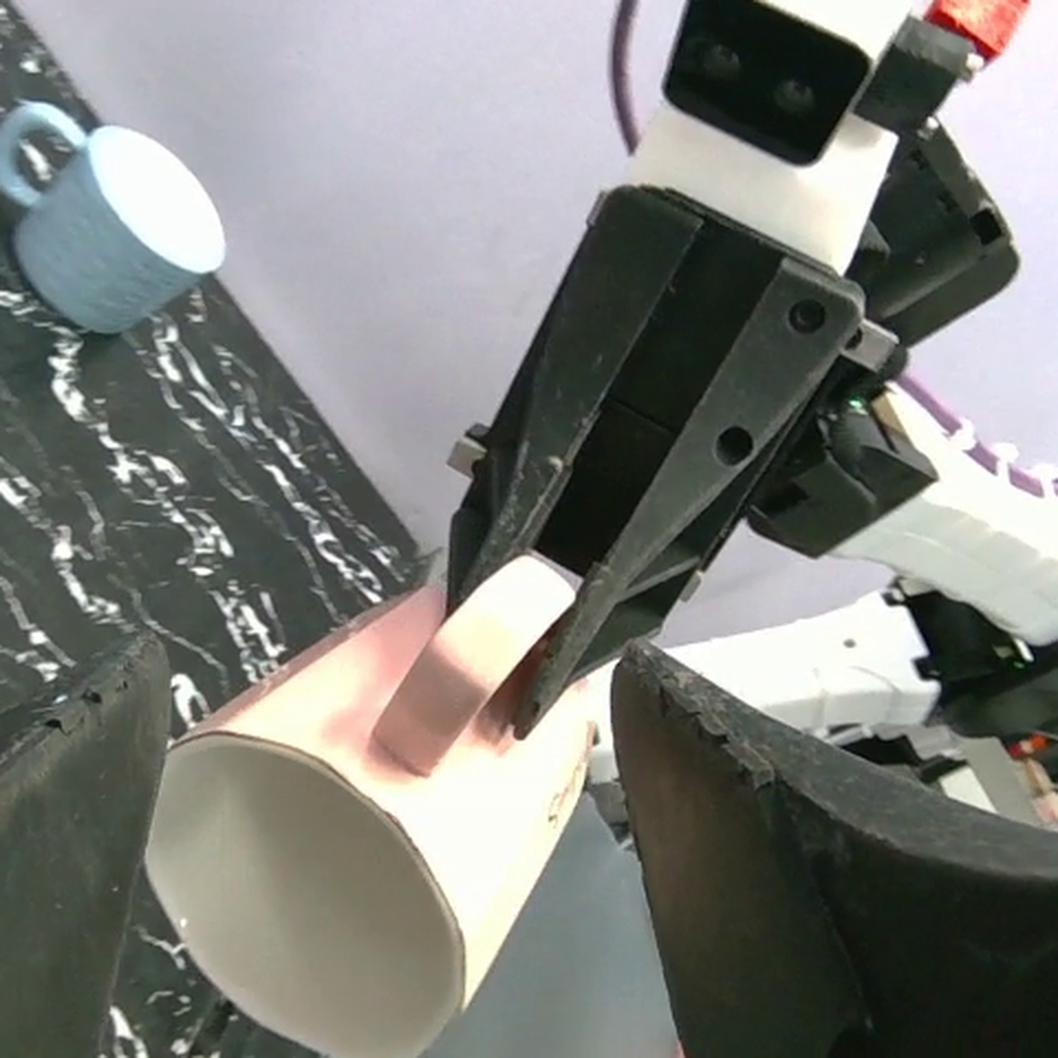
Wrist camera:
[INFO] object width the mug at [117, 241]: 11.3cm
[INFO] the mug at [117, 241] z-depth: 54.0cm
